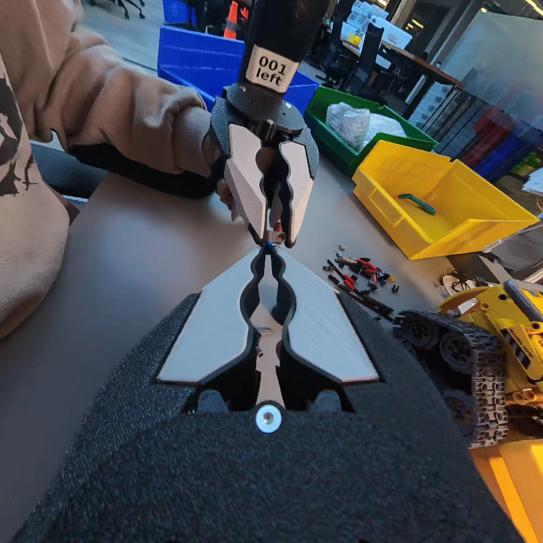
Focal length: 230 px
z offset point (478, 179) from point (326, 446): 46 centimetres.
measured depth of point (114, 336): 18 centimetres.
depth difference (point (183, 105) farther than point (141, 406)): 20 centimetres.
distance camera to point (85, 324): 18 centimetres.
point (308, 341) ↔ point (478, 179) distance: 66 centimetres.
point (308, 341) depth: 7 centimetres.
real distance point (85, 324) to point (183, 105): 24 centimetres.
